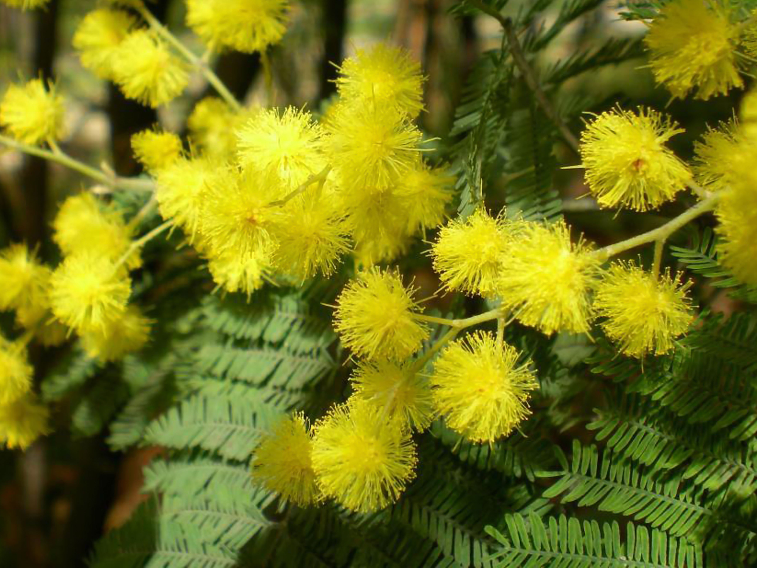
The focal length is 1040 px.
Who's closer to the camera, the out-of-focus yellow flower at (238,12) or the yellow flower ball at (361,457)? the yellow flower ball
Range to the fluffy yellow blossom at (547,278)? roughly 81mm
From the yellow flower ball at (361,457), how far is the fluffy yellow blossom at (547,278)? roughly 21mm
